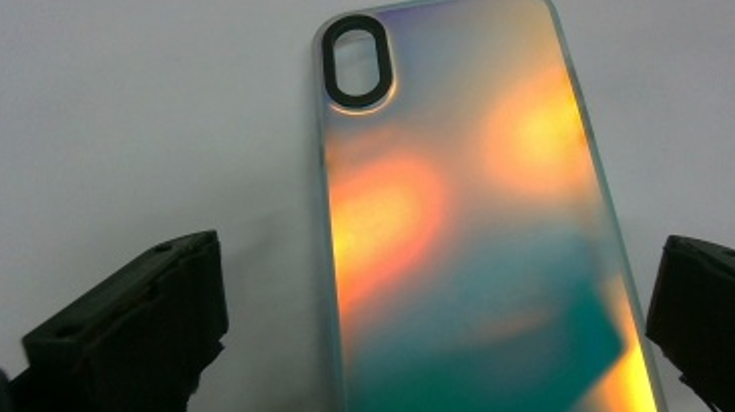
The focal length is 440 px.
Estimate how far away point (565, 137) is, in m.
0.118
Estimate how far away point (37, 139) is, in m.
0.137
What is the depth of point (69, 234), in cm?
12.7
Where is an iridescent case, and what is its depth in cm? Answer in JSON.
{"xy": [497, 382], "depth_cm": 10.2}
